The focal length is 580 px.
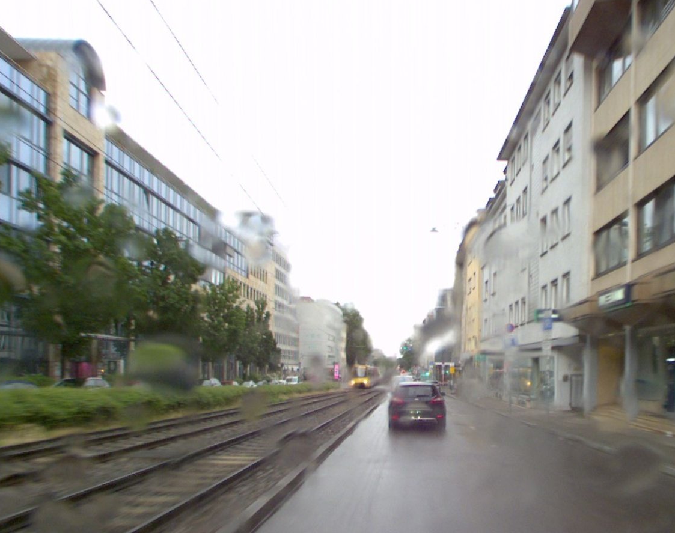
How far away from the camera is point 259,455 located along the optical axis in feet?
38.5

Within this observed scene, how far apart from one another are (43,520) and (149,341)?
35.4 m

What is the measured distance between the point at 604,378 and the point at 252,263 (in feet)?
210

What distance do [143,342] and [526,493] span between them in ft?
123

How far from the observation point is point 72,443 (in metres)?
12.7

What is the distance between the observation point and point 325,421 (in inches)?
846

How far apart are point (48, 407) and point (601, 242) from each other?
691 inches

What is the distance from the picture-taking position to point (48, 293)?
29.3 metres

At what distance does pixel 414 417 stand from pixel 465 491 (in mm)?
9232

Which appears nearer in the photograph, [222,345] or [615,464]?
[615,464]

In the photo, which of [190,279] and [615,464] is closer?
[615,464]

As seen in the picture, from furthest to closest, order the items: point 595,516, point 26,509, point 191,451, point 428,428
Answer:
point 428,428
point 191,451
point 26,509
point 595,516

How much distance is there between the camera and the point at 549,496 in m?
6.77

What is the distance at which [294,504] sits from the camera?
679 centimetres

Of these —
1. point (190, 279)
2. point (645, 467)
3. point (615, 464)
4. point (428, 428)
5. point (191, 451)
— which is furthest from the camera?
point (190, 279)

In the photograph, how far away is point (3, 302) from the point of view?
3200 centimetres

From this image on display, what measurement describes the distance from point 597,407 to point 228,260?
55.1 m

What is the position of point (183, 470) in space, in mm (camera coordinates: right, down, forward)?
(-2666, 3529, 10028)

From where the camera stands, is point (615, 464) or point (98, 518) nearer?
point (98, 518)

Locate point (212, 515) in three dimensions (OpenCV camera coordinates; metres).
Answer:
(-1.38, 2.72, 6.24)

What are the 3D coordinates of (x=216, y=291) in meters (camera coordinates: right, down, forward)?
(-10.29, 2.50, 52.74)

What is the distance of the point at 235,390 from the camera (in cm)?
2959

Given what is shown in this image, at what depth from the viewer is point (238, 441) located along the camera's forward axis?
14.0 meters
